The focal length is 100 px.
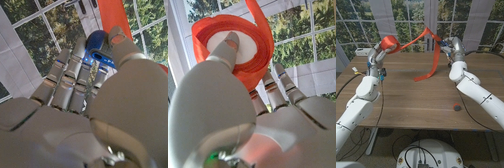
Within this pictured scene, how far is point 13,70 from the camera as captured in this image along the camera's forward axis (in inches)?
17.01

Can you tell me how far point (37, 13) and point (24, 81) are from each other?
9.69 inches

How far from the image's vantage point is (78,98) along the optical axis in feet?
0.41

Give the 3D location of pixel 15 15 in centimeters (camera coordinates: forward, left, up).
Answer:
(38.6, 23.9, 22.1)

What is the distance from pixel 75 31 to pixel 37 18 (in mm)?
138

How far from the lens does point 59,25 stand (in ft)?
1.31

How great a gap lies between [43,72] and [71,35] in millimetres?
179

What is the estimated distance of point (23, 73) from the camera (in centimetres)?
43.8

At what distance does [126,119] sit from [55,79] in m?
0.09

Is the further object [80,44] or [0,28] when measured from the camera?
[0,28]

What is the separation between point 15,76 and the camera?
0.44 m

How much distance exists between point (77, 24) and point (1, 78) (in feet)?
1.18

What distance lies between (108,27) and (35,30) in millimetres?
347

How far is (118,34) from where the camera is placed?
10.3 centimetres

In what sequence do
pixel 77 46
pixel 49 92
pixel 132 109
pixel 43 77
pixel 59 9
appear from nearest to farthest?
pixel 132 109
pixel 49 92
pixel 77 46
pixel 59 9
pixel 43 77

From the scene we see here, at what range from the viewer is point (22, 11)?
1.261ft

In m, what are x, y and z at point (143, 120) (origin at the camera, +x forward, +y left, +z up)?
(0.046, -0.027, -0.016)

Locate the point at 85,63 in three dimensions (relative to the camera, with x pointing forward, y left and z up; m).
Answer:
(0.140, -0.002, 0.025)

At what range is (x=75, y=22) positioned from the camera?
1.304 ft

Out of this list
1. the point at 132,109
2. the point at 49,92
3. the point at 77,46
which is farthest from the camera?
the point at 77,46

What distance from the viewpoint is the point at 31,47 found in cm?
41.5

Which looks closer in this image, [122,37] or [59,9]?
[122,37]

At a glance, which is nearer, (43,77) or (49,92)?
(49,92)
